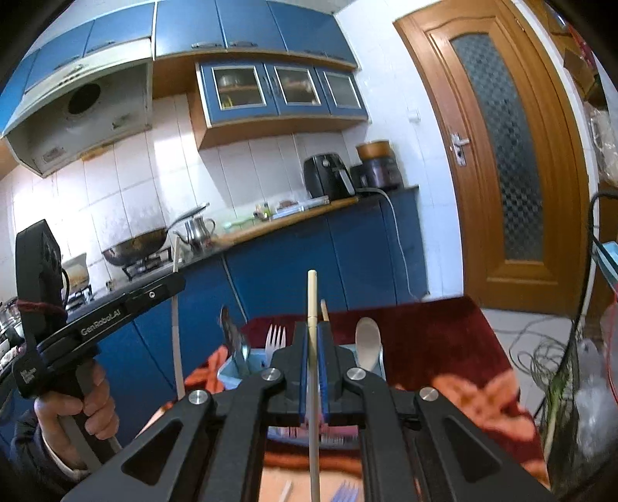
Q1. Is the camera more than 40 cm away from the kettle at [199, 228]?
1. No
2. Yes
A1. 2. Yes

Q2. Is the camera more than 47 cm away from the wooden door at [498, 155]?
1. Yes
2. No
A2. 1. Yes

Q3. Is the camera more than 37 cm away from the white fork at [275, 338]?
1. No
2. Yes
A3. 1. No

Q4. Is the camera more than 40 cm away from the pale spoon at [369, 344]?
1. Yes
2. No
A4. 2. No

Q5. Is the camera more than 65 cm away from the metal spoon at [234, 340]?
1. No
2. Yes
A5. 1. No

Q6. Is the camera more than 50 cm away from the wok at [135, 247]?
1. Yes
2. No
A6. 1. Yes

